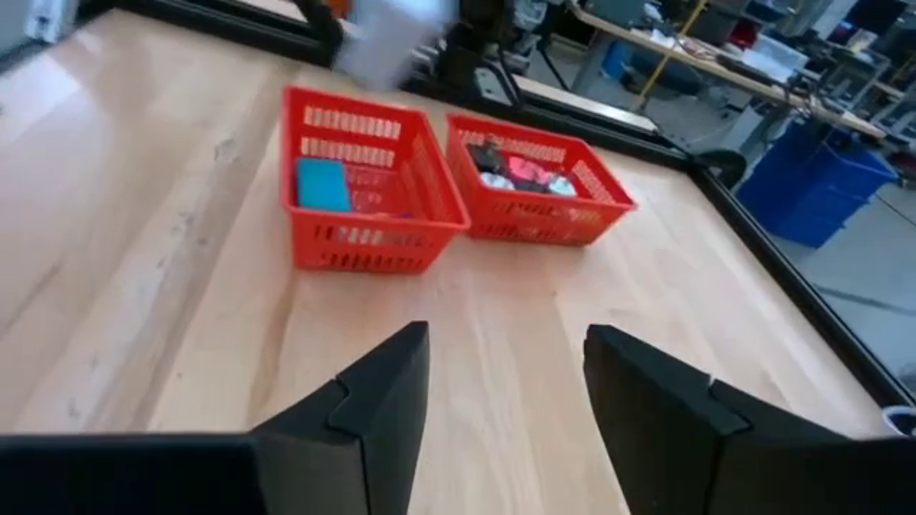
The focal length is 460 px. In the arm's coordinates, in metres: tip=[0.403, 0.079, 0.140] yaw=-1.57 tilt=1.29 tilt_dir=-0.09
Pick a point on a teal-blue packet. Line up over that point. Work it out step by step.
Teal-blue packet: pixel (322, 182)
Where the gripper would land: below the image
Gap right in the image: about -0.085 m
Gap up in the image: about 0.228 m
Image right, in the arm's axes = (cos(yaw), sin(yaw)) = (cos(-1.57), sin(-1.57)) = (0.001, -1.000)
Image up, in the arm's axes = (-sin(yaw), cos(yaw)) = (1.000, 0.001)
Move = gap right * image right + gap up * image up = -0.085 * (0.001, -1.000) + 0.228 * (1.000, 0.001) = (0.228, 0.085) m
Goal = tip + move = (0.403, 0.079) + (0.228, 0.085) = (0.631, 0.164) m
Length of the move = sqrt(0.228^2 + 0.085^2) = 0.243 m
Already lined up (within 0.02 m)? 0.243 >= 0.02, so no
